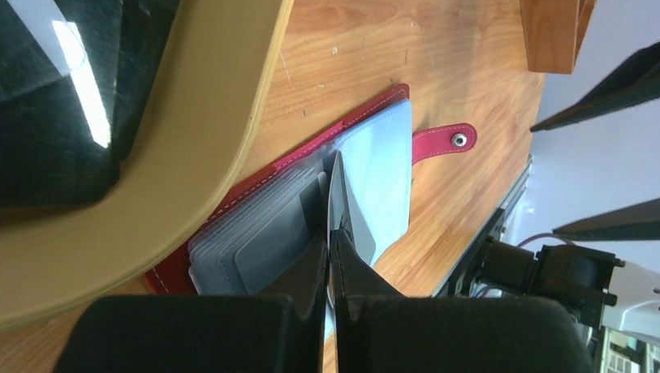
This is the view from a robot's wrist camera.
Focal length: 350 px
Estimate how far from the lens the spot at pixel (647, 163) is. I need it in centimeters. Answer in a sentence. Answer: From the viewpoint of this photo, the spot at pixel (647, 163) is 57.6 cm away.
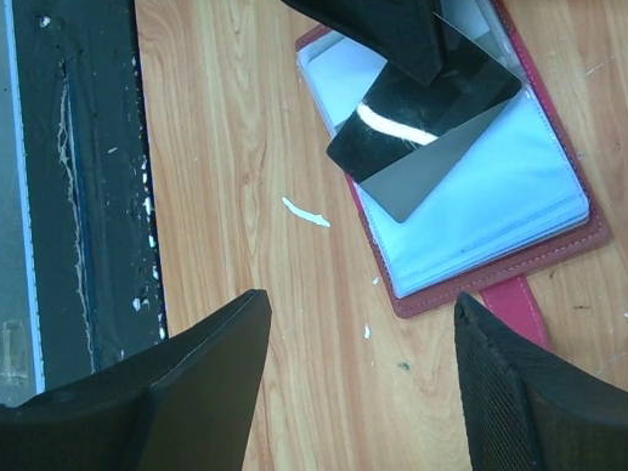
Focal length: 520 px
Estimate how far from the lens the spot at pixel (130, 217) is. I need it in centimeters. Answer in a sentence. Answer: From the viewpoint of this photo, the spot at pixel (130, 217) is 35.7 cm away.
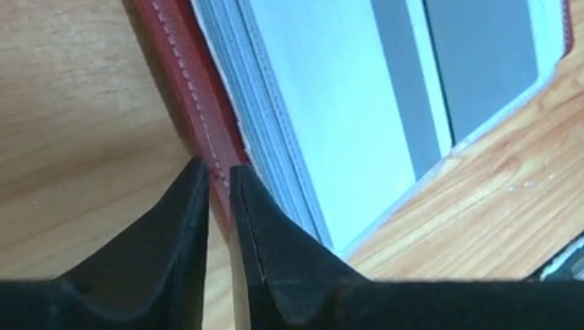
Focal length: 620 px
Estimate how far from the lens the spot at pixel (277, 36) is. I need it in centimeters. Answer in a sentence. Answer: From the viewpoint of this photo, the spot at pixel (277, 36) is 14.5 cm away.
